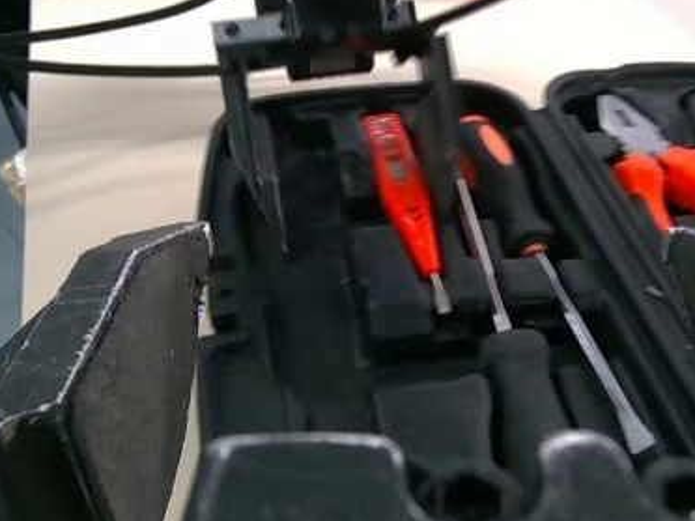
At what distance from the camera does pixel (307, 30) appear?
25.4 cm, roughly.
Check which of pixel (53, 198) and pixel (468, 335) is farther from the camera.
Looks like pixel (53, 198).
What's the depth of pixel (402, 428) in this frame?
About 21.1 cm from the camera.
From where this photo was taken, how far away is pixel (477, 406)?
The camera is 21.4 cm from pixel (477, 406).
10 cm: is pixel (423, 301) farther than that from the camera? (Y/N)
Y.
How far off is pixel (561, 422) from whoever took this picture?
It's roughly 20.8 cm from the lens.
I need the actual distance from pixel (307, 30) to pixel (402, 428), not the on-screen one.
About 13.8 cm.
